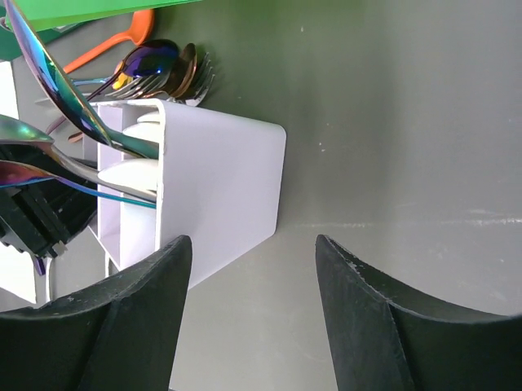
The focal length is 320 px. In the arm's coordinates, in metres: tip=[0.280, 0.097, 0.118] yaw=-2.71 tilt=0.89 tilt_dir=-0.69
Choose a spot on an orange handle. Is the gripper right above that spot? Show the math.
Orange handle: pixel (120, 37)
Spot straight below the gripper: (320, 213)
Gap right in the image ≈ -0.193 m
Gap up in the image ≈ 0.155 m
Image right, in the arm's axes = (cos(yaw), sin(yaw)) = (cos(-2.71), sin(-2.71)) = (-0.908, -0.418)
Image up, in the arm's axes = (-sin(yaw), cos(yaw)) = (0.418, -0.908)
Move = gap right * image right + gap up * image up = -0.193 * (-0.908, -0.418) + 0.155 * (0.418, -0.908) = (0.240, -0.060) m
New position = tip + move = (0.280, 0.097) + (0.240, -0.060) = (0.520, 0.037) m
Length of the move = sqrt(0.240^2 + (-0.060)^2) = 0.247 m
Lined up (within 0.02 m)? 0.247 >= 0.02, so no
